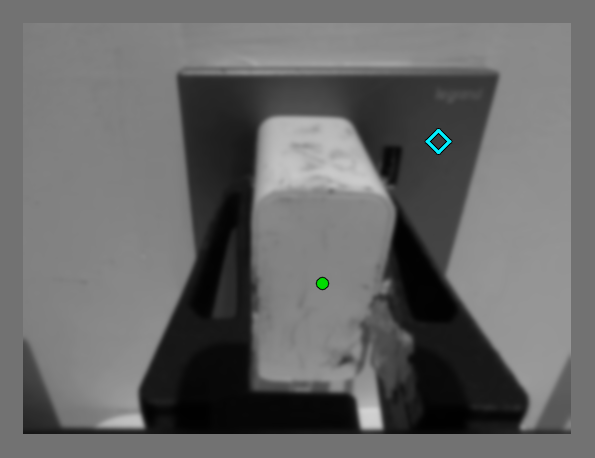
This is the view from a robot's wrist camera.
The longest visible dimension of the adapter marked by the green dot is 72 millimetres.
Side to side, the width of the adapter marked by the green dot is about 30 millimetres.
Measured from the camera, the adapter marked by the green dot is 98 millimetres away.
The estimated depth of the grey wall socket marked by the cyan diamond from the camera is 124 millimetres.
